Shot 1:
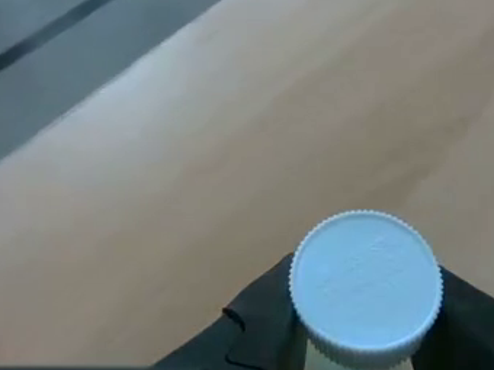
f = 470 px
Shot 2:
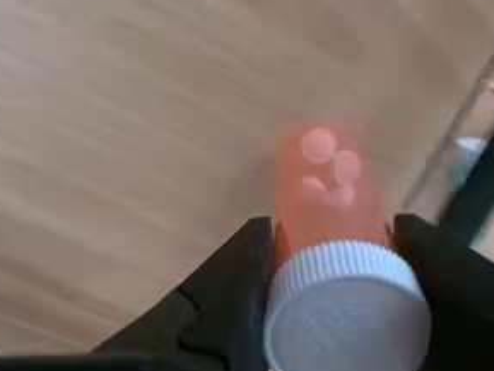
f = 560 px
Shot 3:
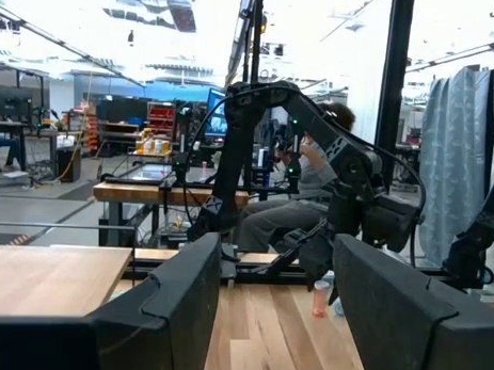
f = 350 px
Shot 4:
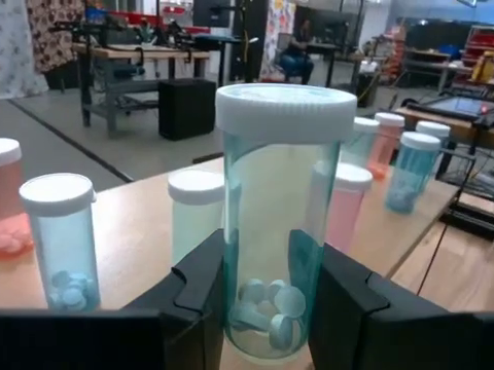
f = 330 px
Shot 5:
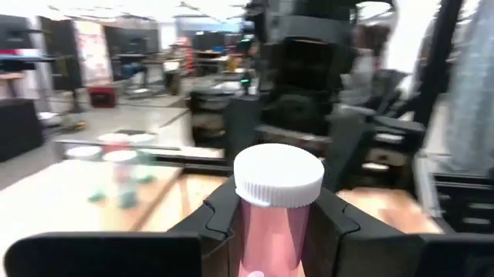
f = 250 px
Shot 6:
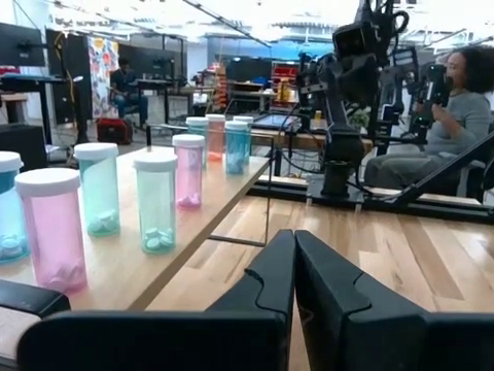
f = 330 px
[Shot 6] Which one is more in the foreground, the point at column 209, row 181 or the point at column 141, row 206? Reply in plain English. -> The point at column 141, row 206 is closer to the camera.
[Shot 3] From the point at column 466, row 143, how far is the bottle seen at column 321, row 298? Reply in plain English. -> About 2388 millimetres apart.
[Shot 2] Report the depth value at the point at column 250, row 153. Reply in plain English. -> 140 millimetres from the camera.
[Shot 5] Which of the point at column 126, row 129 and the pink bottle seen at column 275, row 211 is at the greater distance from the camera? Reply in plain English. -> It would be the point at column 126, row 129.
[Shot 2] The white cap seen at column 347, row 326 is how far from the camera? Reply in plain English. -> The white cap seen at column 347, row 326 sits about 81 millimetres away.
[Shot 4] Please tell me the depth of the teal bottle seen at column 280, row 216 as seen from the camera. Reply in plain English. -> Depth: 70 millimetres.
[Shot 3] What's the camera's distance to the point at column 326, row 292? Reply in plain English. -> That's 654 millimetres.
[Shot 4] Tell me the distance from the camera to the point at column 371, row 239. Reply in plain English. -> 207 millimetres or so.
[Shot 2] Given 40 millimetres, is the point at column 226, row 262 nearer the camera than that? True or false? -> false
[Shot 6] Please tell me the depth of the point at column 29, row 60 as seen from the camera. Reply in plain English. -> Depth: 3605 millimetres.
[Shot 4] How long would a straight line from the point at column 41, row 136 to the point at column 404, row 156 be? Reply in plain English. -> It comes to 3201 millimetres.
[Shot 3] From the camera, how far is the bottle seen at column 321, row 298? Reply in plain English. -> The bottle seen at column 321, row 298 sits about 653 millimetres away.
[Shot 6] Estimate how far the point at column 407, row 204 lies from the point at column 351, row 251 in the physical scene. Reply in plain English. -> About 259 millimetres apart.
